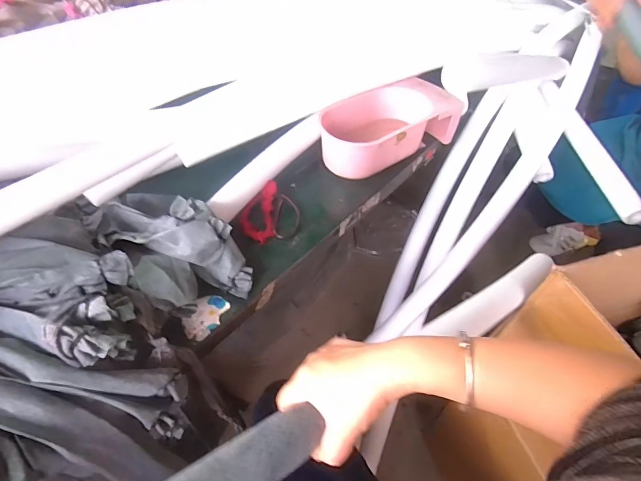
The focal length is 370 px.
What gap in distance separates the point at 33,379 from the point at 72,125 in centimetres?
41.4

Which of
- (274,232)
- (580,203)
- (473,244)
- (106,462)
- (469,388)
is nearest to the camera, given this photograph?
(469,388)

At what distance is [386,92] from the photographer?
72.1 cm

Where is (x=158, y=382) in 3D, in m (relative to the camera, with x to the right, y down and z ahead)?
(-0.178, 0.156, 0.407)

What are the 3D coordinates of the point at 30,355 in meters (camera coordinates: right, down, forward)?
(-0.300, 0.119, 0.385)

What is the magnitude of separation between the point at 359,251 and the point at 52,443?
1182mm

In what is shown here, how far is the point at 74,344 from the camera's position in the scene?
0.37 m

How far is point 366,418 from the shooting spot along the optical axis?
12.15 inches

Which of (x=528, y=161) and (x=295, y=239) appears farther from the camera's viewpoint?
(x=528, y=161)

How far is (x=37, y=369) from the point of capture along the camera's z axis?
0.38 metres

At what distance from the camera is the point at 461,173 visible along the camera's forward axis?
849mm

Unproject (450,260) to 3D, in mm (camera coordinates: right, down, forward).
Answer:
(275, 41, 789)

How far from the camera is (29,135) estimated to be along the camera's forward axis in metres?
0.56

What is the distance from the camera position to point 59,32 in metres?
0.53

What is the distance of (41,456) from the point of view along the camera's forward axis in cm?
35.4

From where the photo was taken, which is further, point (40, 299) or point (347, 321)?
point (347, 321)

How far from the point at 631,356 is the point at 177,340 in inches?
20.64

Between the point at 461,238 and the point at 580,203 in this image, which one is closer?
the point at 461,238

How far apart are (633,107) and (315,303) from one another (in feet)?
3.74

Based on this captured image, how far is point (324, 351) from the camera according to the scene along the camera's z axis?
0.36 m

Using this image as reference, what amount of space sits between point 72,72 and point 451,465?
3.828ft

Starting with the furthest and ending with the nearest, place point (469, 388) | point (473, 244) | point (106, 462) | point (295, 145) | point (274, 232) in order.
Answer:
point (473, 244), point (295, 145), point (274, 232), point (106, 462), point (469, 388)

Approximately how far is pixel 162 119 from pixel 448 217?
624mm
